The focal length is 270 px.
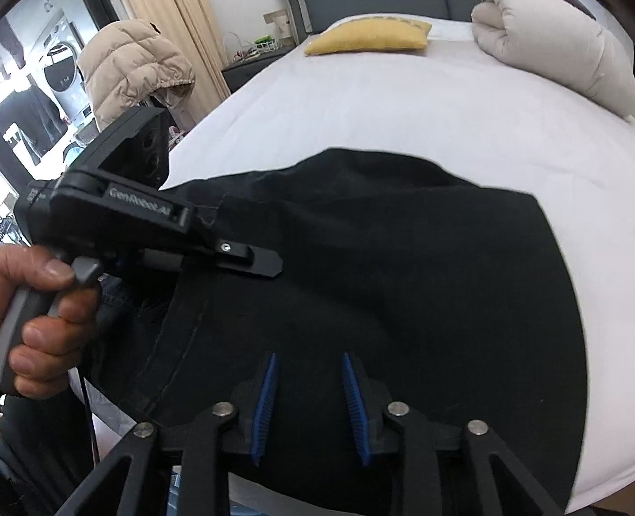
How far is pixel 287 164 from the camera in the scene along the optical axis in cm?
34.1

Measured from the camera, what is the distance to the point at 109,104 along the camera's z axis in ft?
2.655

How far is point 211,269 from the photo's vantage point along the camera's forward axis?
0.538 feet

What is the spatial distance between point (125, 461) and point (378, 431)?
0.251ft

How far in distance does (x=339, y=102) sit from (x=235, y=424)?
52.3 centimetres

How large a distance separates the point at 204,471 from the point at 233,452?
0.042 feet

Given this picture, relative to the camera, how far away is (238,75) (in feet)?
4.913

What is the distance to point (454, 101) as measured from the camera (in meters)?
0.412

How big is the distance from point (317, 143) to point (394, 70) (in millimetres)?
435

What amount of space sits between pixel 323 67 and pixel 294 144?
0.519 metres

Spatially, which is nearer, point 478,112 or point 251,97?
point 478,112

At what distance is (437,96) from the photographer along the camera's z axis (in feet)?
1.412

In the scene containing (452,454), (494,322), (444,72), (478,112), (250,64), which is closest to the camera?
(452,454)

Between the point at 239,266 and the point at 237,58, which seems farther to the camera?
the point at 237,58

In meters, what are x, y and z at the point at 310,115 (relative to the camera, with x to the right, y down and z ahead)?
(-0.010, -0.254, 0.438)

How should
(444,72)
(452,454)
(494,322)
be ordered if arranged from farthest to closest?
(444,72)
(494,322)
(452,454)

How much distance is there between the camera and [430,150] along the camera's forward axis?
1.029 feet

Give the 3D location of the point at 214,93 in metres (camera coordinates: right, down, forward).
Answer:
(-0.652, -1.107, 1.473)

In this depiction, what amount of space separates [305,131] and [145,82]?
1076mm

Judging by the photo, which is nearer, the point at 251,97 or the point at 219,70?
the point at 251,97

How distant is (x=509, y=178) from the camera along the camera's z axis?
0.862 feet

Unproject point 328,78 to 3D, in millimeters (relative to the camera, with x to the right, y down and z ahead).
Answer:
(32, -462, 588)

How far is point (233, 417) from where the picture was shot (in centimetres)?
7.1
